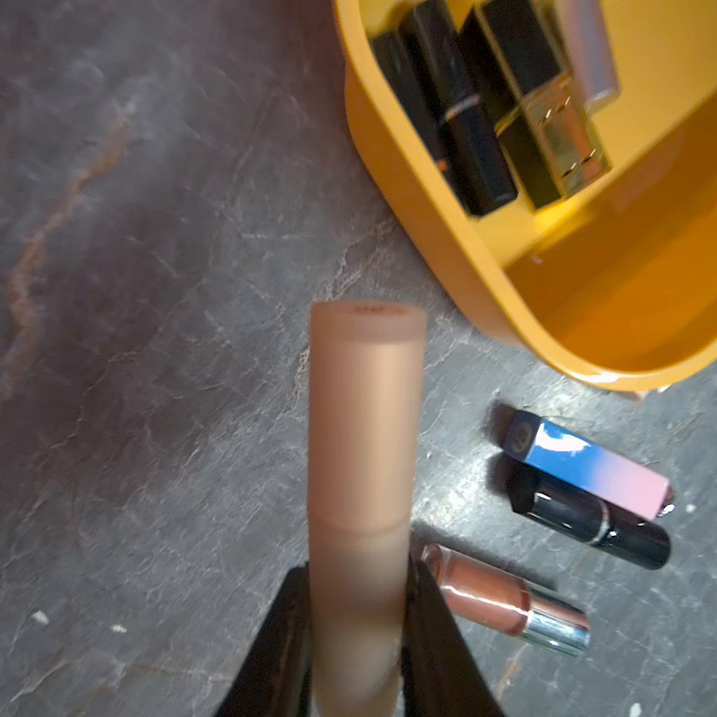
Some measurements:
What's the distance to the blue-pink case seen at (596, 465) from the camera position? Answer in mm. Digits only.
172
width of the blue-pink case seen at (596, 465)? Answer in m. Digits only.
0.019
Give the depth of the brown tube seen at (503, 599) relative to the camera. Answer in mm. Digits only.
169
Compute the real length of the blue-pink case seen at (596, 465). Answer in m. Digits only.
0.075
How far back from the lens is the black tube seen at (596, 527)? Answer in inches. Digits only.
6.8
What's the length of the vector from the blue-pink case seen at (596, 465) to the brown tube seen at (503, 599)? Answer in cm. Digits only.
6.6
